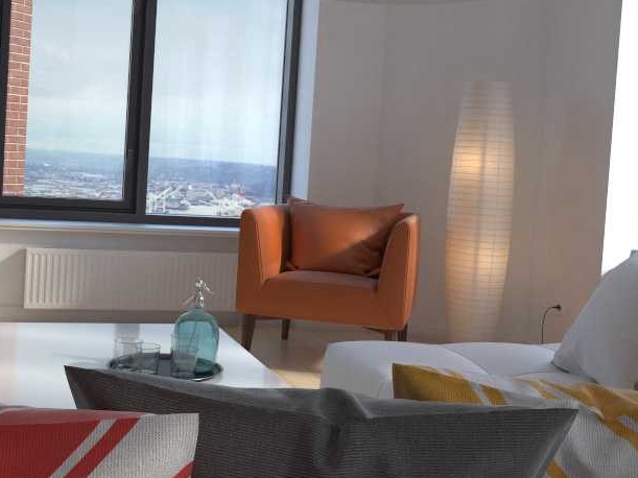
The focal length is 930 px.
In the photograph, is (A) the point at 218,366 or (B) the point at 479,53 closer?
(A) the point at 218,366

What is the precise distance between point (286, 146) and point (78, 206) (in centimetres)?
139

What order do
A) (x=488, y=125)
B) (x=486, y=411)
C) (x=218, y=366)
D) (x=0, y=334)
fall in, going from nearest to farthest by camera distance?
1. (x=486, y=411)
2. (x=218, y=366)
3. (x=0, y=334)
4. (x=488, y=125)

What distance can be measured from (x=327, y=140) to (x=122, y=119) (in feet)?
4.27

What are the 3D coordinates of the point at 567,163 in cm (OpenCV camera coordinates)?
(135, -42, 518)

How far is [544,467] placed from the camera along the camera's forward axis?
104 cm

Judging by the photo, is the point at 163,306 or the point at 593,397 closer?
the point at 593,397

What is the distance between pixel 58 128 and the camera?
5643 mm

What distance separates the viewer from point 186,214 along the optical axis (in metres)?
5.97

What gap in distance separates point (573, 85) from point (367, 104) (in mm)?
1276

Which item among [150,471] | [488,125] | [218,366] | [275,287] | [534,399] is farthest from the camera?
[488,125]

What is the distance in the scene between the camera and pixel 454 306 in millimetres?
5192

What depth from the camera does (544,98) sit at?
5399 mm

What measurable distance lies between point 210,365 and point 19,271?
10.2ft

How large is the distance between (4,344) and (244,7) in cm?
369

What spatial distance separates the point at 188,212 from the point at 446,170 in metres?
1.66

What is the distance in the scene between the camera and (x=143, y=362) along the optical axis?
250 cm

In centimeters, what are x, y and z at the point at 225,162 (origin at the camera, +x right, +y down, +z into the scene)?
(-62, -50, 602)

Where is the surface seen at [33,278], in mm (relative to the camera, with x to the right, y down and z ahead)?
(-1651, 229, 5274)

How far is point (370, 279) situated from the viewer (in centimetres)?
486

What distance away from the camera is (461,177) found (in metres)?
5.12

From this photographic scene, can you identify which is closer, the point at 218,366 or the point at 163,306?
the point at 218,366

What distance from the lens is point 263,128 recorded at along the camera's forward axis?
608 centimetres
